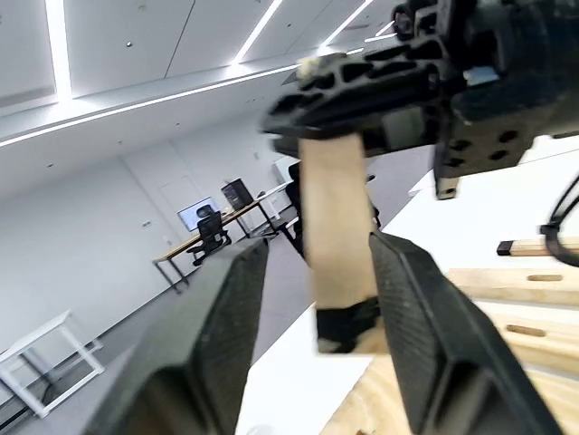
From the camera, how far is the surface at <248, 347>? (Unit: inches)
About 3.0 in.
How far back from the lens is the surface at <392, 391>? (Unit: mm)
Its depth is about 266 mm.
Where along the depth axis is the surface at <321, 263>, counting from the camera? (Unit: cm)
10.7 cm.
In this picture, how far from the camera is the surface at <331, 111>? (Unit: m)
It's 0.118 m away.
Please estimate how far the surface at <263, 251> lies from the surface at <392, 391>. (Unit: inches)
That's roughly 9.9 in.
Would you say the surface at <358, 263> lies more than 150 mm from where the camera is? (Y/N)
N
